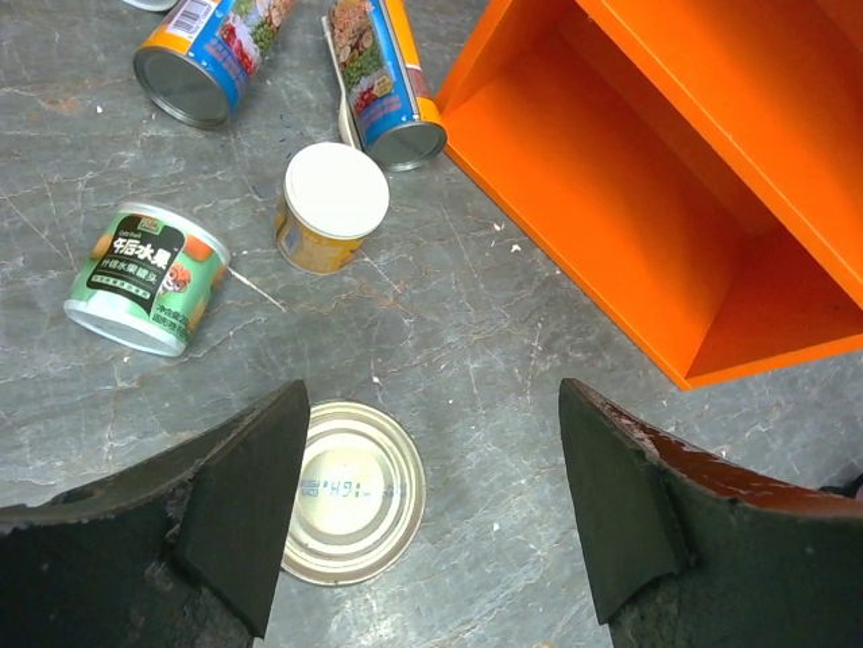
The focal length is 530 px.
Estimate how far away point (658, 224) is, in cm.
53.6
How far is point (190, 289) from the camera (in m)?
0.297
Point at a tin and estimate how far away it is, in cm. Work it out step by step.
Position in the image: (360, 493)
Opposite edges: (343, 583), (377, 411)
Apparent span = √((377 - 343)² + (583 - 411)²) = 175 px
True span ≈ 7.8 cm
Depth = focal length · true span / apparent span = 530 · 7.8 / 175 = 23.6 cm
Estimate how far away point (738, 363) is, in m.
0.437
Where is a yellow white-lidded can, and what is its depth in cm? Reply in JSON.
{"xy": [333, 203], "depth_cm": 32.9}
